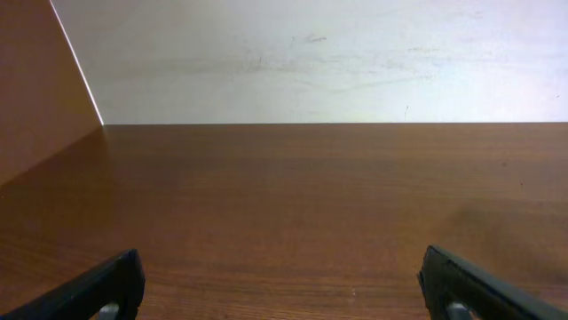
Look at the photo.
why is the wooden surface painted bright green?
It isn't green, the wooden surface is dark brown.
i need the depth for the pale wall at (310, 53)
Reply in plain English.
In this image, the depth of the pale wall at (310, 53) is roughly 570 millimetres.
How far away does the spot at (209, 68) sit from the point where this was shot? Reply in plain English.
The distance between the camera and the spot at (209, 68) comes out to 614 millimetres.
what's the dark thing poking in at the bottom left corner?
It looks like one of the gripper's own black fingers.
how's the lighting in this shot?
Fairly dim, but still readable
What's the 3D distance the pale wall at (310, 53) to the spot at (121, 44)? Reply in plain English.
The spot at (121, 44) lies at a distance from the pale wall at (310, 53) of about 409 millimetres.
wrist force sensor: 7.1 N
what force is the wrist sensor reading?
The wrist force sensor reads 7.1 N.
